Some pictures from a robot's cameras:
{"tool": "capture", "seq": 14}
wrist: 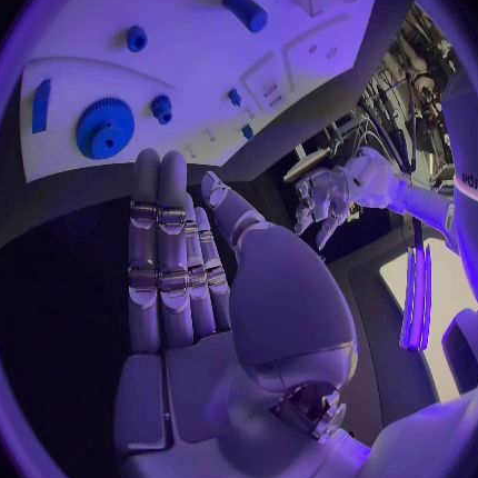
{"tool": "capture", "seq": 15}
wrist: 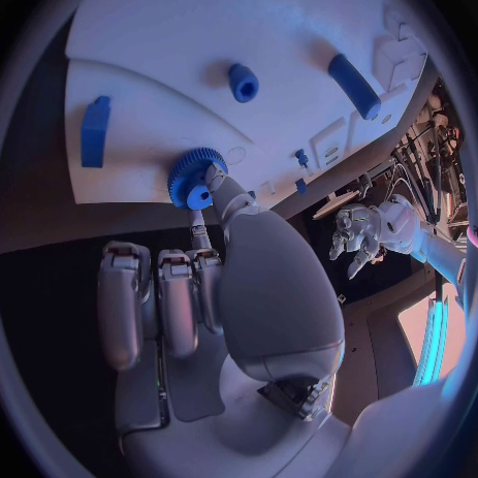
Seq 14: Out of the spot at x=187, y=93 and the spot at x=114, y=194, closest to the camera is the spot at x=187, y=93.
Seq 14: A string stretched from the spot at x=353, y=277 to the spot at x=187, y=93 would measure 285.3 centimeters.
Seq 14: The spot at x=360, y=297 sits 173.0 centimeters from the camera.
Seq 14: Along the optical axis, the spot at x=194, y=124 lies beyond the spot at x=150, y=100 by 7.5 centimeters.
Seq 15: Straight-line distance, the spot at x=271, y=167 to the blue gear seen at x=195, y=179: 10.9 centimeters.
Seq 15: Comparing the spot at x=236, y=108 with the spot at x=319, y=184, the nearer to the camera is the spot at x=236, y=108.
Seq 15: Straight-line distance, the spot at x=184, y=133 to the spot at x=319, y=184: 39.0 centimeters.
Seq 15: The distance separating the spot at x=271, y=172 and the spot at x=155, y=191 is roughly 15.5 centimeters.
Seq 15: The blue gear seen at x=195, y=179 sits 11.4 centimeters from the camera.
